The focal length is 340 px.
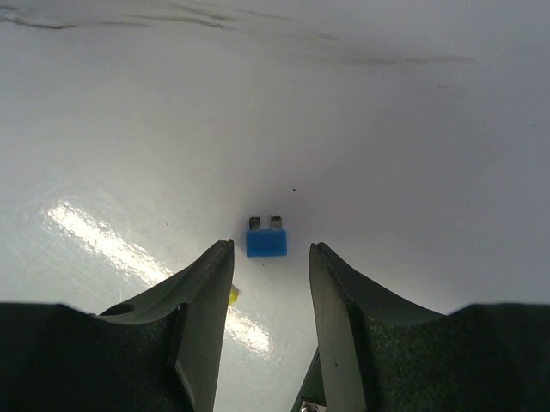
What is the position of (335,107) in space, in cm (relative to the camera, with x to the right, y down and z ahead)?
(2.5, -4.3, 14.6)

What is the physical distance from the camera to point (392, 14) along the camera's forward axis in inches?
5.40

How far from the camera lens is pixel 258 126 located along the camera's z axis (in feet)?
0.48

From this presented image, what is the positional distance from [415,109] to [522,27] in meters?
0.05

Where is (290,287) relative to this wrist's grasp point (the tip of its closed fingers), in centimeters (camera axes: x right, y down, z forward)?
(1.2, 2.1, 1.6)

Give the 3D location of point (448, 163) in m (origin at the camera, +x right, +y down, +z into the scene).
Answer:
(0.078, -0.020, 0.153)

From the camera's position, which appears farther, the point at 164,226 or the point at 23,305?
the point at 164,226

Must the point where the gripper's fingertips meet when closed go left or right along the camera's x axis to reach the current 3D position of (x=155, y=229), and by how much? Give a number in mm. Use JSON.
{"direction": "left", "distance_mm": 51}

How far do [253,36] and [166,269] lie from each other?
112mm

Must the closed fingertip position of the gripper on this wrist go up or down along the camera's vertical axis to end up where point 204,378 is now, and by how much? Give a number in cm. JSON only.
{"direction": "down", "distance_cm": 2.8}

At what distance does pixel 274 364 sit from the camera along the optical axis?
176mm

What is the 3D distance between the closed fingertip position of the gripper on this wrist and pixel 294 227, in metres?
0.02

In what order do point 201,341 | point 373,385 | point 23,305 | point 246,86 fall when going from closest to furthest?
point 23,305 < point 373,385 < point 201,341 < point 246,86

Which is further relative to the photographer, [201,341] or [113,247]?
[113,247]

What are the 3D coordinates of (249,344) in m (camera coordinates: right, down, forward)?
(-0.014, 0.070, 0.172)

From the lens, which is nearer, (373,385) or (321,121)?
(373,385)

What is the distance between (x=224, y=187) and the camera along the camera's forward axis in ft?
0.50

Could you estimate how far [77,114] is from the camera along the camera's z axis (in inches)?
5.63

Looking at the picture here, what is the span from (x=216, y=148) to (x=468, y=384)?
13.1 centimetres

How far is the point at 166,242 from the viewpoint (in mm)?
158

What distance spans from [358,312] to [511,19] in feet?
0.48

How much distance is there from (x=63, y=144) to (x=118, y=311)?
107 millimetres

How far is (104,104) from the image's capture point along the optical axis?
142mm

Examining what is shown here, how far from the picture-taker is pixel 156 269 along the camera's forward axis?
161 mm

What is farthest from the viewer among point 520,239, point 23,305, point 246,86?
point 520,239

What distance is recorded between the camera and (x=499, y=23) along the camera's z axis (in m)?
0.14

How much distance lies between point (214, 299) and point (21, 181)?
11.4 cm
